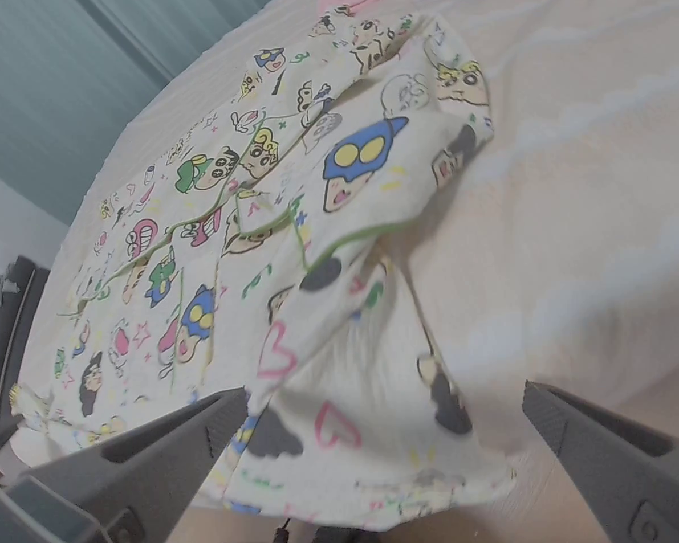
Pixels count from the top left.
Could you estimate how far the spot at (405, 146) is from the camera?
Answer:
116mm
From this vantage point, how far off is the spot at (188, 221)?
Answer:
247mm
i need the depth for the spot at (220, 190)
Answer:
253mm
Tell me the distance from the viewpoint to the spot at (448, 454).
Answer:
99mm
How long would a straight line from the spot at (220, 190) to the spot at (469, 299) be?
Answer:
230mm
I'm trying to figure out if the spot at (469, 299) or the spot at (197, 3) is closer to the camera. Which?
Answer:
The spot at (469, 299)
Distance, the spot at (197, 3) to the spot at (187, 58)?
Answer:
292mm
